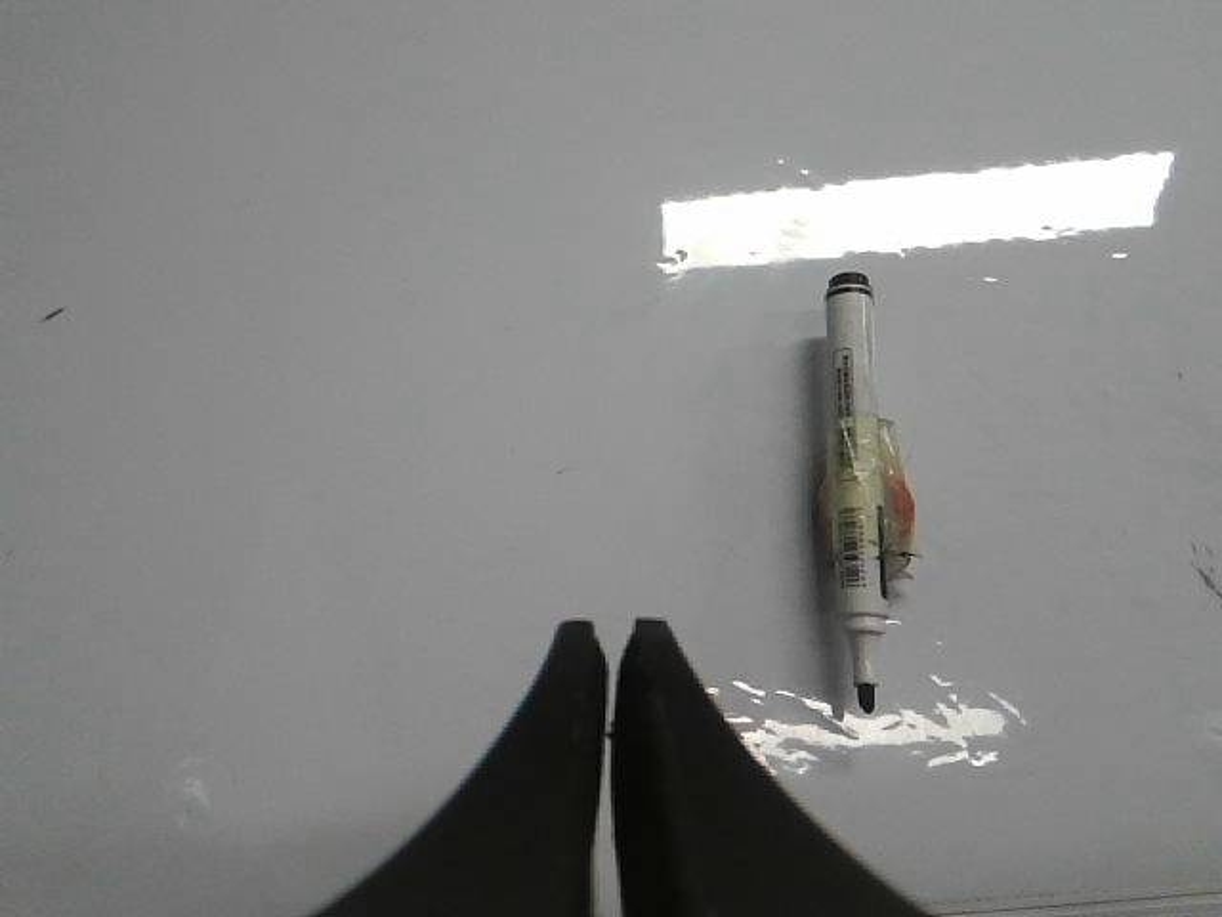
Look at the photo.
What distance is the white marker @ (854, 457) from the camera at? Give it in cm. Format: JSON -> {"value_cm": 28.5}
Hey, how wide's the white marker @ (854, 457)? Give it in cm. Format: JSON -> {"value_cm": 1.6}
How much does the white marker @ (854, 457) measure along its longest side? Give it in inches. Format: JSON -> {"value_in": 5.2}
